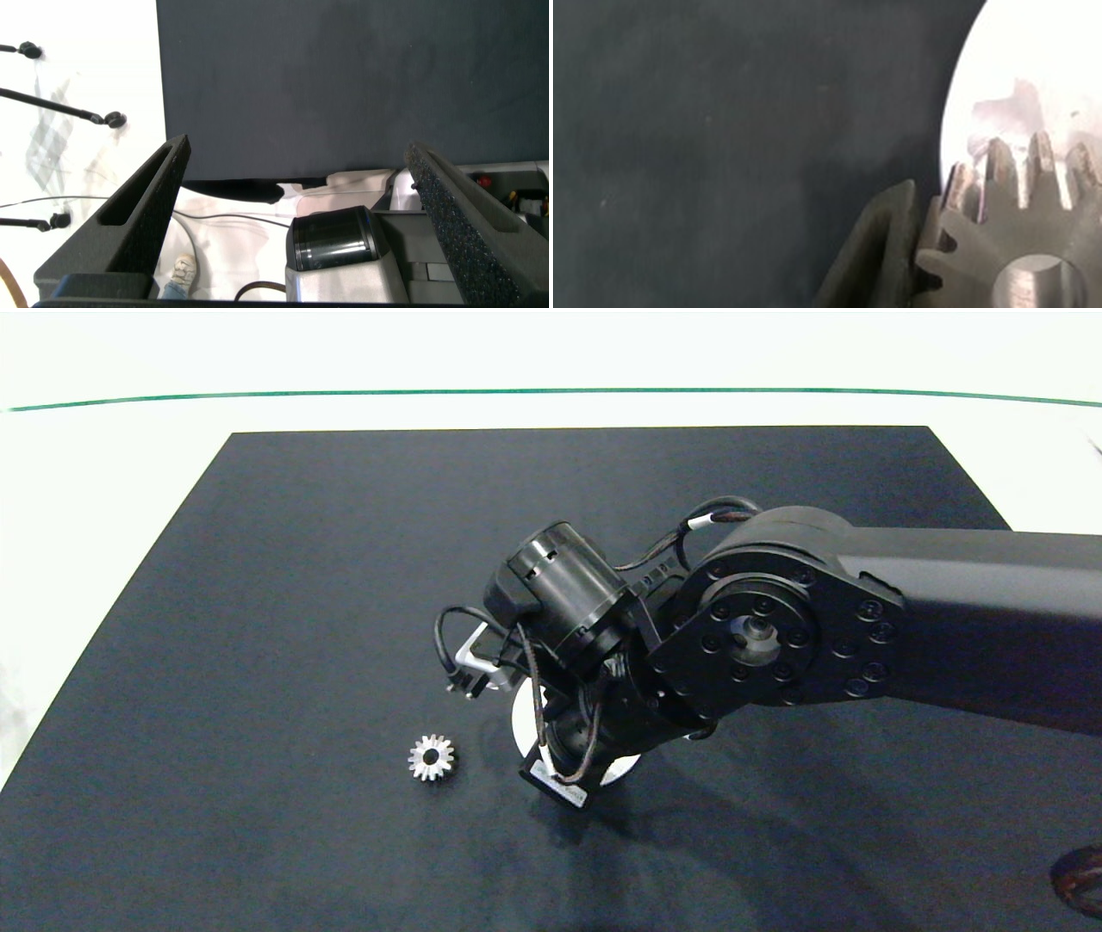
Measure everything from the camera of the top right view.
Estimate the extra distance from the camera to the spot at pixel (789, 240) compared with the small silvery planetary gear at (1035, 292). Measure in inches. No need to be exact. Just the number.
3
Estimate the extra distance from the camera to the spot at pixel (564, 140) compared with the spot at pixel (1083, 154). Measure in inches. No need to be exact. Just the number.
3
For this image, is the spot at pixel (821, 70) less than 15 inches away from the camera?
Yes
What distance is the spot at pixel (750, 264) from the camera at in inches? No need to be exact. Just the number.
7
